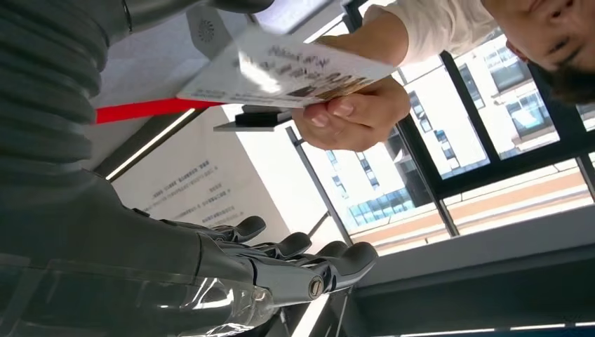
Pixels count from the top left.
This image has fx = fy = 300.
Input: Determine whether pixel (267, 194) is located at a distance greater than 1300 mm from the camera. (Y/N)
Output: Y
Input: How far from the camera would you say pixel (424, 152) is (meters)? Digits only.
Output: 3.448
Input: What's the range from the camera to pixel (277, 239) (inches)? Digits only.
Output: 133.6
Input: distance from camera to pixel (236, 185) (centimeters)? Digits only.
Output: 344.7
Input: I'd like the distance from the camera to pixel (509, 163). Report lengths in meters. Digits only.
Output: 3.121
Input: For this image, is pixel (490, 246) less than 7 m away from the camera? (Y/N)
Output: Y
